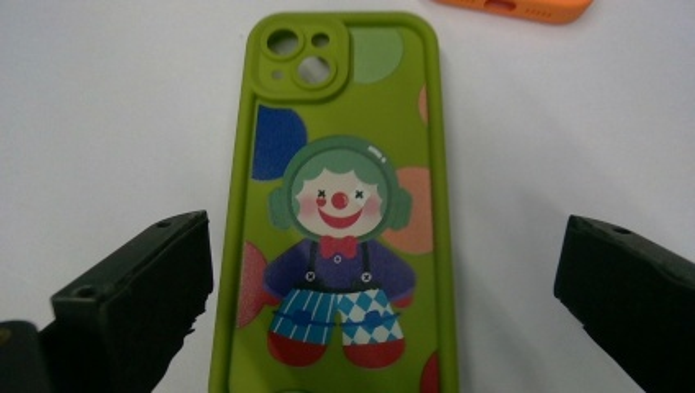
How far is the point at (x=189, y=318) from where the picture was taken? Answer in centimeters. Just the number.
7.5
From where the camera is, is the point at (x=63, y=90) the more distant one compared to the point at (x=395, y=267)? Return a boolean.
True
Compare the depth of the point at (x=40, y=249) and the point at (x=154, y=315); which is closer to the camera?
point at (x=154, y=315)
What depth would a depth sensor at the camera report for the point at (x=545, y=131)? Answer in centimeters. Just the number.
13.8
Find the distance between the point at (x=569, y=372) and the camera. Answer in centimeters. Just the number.
11.5
